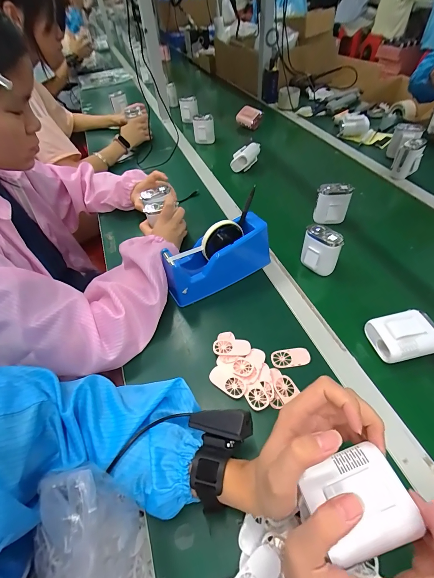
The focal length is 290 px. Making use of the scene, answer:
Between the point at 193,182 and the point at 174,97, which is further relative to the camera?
the point at 174,97

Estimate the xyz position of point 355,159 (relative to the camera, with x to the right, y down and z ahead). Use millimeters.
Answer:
(443, -413, 913)

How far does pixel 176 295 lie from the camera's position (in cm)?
50.9

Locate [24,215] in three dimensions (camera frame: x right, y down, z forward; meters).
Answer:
(-0.408, -0.156, 0.605)

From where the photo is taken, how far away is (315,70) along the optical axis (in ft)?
4.304

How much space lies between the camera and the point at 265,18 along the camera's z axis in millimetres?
1036

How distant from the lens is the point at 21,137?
1.441 feet

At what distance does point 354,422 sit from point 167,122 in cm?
127.2

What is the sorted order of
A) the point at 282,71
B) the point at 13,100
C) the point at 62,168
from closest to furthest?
the point at 13,100 < the point at 62,168 < the point at 282,71

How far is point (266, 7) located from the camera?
3.322ft

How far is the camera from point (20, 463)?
0.275 m

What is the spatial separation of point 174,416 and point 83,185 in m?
0.667

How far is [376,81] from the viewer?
1566mm

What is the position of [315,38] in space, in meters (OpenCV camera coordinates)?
(0.417, -1.062, 1.214)

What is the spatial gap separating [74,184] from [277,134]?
1031mm

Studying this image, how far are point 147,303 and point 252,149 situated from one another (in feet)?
1.979

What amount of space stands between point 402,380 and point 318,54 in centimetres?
143.9

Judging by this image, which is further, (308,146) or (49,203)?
(308,146)

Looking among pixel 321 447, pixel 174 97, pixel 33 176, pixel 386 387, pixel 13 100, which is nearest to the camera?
pixel 321 447

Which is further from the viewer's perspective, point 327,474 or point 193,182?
point 193,182

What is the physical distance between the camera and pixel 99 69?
79.57 inches

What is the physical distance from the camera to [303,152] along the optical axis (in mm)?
1514

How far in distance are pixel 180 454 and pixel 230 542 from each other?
0.113 meters
